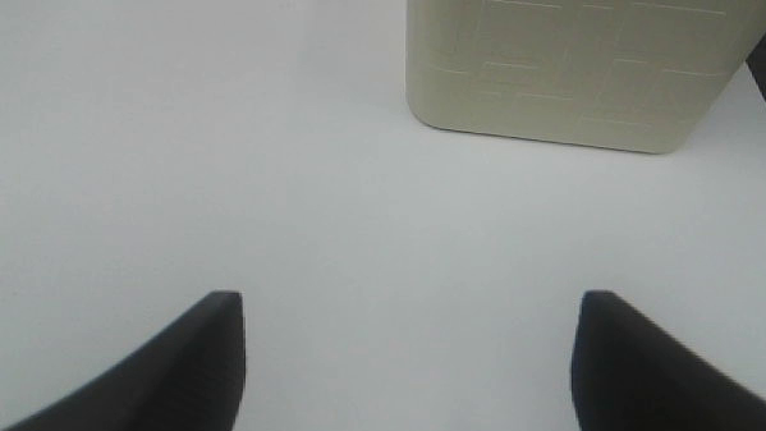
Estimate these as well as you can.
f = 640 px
(1) what depth is the beige bin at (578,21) at
1: 123 millimetres 2: 371 millimetres 3: 214 millimetres 4: 71 millimetres
Solution: 2
(2) Is it a move to the right to line the TCP up with the beige bin?
1: No 2: Yes
Solution: 2
(3) If I want the jaws centered on the beige bin vertically in the wrist view, how far up or down do I go?
1: down by 22 millimetres 2: up by 22 millimetres
Solution: 2
